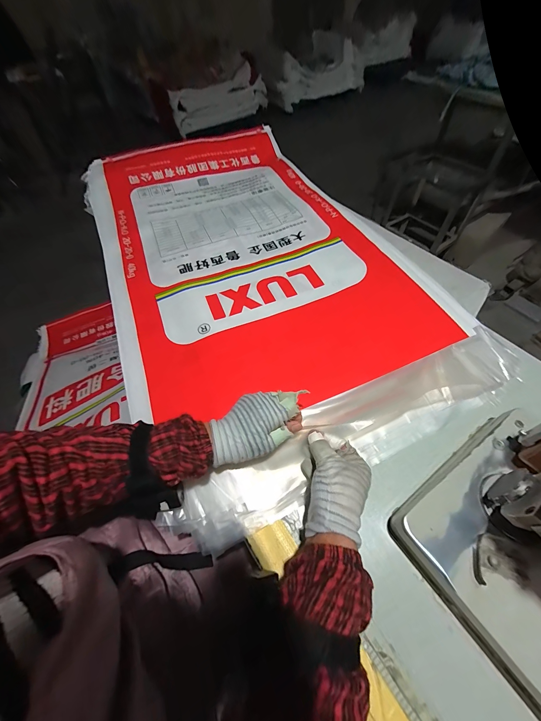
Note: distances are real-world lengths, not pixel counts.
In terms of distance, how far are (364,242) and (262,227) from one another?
0.238m

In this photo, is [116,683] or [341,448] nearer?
[116,683]

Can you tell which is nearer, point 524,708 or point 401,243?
point 524,708

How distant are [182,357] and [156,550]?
11.67 inches

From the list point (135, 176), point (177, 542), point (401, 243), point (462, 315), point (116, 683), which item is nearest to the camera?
point (116, 683)

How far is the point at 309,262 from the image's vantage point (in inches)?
23.15

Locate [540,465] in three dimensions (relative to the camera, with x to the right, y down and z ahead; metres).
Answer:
(0.296, 0.115, 0.301)

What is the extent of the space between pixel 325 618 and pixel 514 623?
19.1 cm

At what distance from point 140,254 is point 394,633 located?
0.765 meters

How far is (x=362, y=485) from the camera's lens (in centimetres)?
30.9

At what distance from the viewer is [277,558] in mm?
337

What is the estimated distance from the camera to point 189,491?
1.234 ft

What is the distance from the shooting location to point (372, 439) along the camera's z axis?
40.4cm

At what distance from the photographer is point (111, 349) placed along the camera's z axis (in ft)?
3.116

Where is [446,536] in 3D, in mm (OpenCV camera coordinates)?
(190, 190, 297)

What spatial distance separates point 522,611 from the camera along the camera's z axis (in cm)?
26.3

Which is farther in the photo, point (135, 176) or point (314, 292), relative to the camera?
point (135, 176)

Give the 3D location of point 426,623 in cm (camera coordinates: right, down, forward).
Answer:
(17.0, 28.6, 29.9)

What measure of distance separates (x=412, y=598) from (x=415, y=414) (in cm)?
22.5

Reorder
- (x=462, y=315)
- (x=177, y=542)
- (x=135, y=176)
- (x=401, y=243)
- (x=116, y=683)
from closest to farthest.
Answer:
(x=116, y=683) < (x=177, y=542) < (x=462, y=315) < (x=401, y=243) < (x=135, y=176)

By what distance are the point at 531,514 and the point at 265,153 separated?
1.045m

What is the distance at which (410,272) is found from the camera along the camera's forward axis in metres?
0.535

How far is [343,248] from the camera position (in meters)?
0.596
